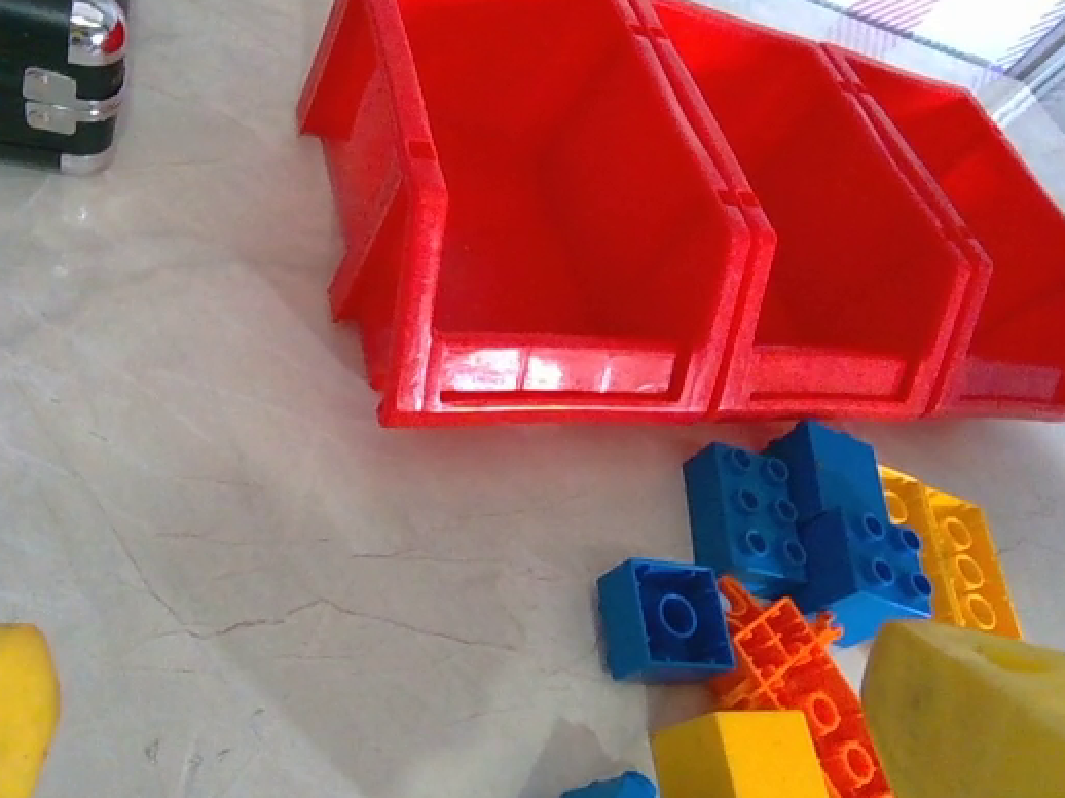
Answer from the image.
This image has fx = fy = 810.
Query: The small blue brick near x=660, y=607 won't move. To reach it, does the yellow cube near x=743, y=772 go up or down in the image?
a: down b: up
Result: b
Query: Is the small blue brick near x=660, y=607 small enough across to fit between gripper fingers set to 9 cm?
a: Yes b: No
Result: a
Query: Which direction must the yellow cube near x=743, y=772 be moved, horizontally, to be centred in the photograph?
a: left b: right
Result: a
